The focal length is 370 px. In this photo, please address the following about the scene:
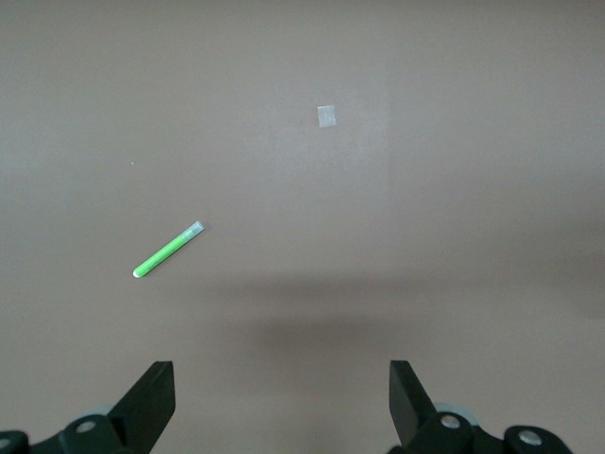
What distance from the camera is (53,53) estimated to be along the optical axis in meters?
0.54

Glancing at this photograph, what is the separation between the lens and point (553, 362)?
556 millimetres

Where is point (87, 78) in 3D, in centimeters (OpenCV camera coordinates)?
(-32.6, -22.7, 54.2)

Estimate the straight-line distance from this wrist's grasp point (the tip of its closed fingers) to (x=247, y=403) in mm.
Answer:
481

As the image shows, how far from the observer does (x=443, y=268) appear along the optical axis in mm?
549

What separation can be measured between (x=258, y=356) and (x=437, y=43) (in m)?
0.53

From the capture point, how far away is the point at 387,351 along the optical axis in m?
0.57

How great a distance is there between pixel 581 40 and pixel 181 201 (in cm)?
61.5

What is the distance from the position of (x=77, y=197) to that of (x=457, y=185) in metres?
0.57

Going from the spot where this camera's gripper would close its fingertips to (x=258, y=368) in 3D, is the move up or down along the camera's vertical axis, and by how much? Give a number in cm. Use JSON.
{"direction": "down", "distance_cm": 15.5}

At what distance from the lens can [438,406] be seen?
56.7 cm

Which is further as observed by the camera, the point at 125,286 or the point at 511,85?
the point at 125,286

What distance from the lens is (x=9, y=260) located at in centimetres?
57.9

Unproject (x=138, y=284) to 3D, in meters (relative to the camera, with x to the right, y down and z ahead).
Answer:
(-0.262, 0.083, 0.573)

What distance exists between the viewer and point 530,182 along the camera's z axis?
530 millimetres

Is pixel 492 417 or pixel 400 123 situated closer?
pixel 400 123

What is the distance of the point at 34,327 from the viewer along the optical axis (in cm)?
58.9

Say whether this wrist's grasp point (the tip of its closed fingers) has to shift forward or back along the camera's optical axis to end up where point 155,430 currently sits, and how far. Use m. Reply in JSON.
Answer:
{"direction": "back", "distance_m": 0.033}

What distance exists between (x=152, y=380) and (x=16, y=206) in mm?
598

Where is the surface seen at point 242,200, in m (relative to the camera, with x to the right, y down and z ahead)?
(-0.095, -0.045, 0.552)

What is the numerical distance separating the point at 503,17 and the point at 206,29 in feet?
1.38

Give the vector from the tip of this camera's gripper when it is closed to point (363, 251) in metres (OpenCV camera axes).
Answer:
(0.097, -0.032, 0.387)

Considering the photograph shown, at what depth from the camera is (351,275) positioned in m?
0.56

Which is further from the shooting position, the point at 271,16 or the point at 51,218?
the point at 51,218

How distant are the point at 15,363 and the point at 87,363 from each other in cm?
12.1
